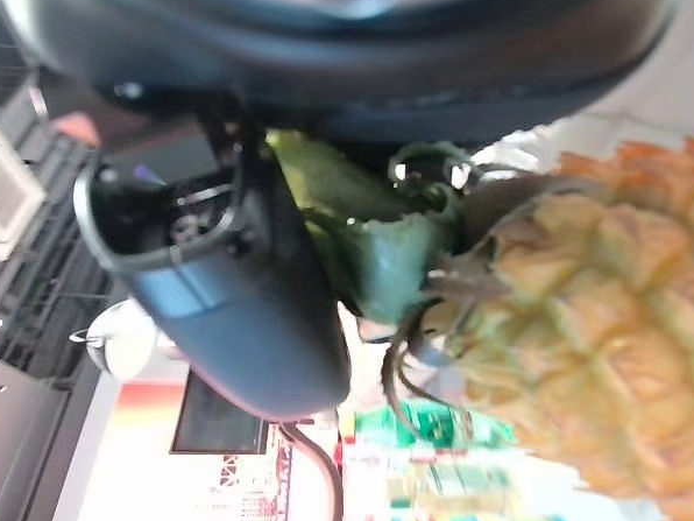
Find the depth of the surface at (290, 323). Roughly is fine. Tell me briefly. Looks like 7 cm.
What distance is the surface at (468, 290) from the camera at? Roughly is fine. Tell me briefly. Estimated at 8 cm.
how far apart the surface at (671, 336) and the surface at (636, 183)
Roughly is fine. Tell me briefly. The distance is about 3 cm.
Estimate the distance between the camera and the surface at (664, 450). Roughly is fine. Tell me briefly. Its depth is about 7 cm.
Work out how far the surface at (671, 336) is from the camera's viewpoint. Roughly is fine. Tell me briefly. It's about 7 cm away.
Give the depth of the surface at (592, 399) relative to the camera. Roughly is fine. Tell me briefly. Roughly 7 cm from the viewpoint.
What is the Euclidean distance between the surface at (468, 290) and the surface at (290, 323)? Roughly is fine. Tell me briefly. Straight line: 4 cm.
